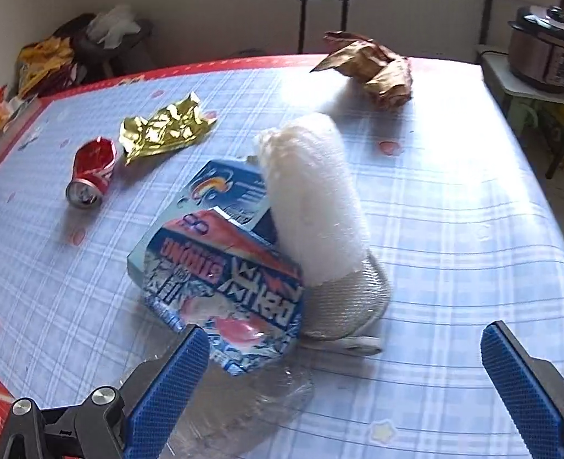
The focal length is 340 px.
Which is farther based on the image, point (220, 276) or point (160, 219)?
point (160, 219)

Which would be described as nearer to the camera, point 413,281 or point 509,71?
point 413,281

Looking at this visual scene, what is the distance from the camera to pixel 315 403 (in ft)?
0.753

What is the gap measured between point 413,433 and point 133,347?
255 mm

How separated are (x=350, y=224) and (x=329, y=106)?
0.259m

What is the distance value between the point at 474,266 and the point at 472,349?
7.4 cm

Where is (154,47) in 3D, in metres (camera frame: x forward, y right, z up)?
(1.324, -0.622, 0.820)

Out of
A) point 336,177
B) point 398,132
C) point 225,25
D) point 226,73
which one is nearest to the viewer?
point 336,177

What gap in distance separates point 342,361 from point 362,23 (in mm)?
1316

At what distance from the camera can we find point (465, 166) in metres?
0.320

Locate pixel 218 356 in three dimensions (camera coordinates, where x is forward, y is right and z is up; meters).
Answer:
(0.206, -0.043, -0.081)

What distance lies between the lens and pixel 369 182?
1.114 feet

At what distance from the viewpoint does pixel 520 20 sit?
2.422 feet

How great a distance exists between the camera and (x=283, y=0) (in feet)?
3.645

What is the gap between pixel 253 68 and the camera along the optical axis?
1.792 ft

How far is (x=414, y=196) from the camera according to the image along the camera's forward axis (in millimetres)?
317

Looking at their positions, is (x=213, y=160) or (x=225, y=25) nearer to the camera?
(x=213, y=160)

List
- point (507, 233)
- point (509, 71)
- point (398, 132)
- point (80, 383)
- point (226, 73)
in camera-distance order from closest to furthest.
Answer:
point (507, 233)
point (80, 383)
point (398, 132)
point (226, 73)
point (509, 71)

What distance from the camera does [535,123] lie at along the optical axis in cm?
105.6

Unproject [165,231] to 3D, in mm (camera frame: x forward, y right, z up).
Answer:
(238, -86, -2)

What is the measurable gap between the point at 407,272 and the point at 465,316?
63mm

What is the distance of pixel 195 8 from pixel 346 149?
1239 millimetres

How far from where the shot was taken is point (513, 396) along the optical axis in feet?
0.234
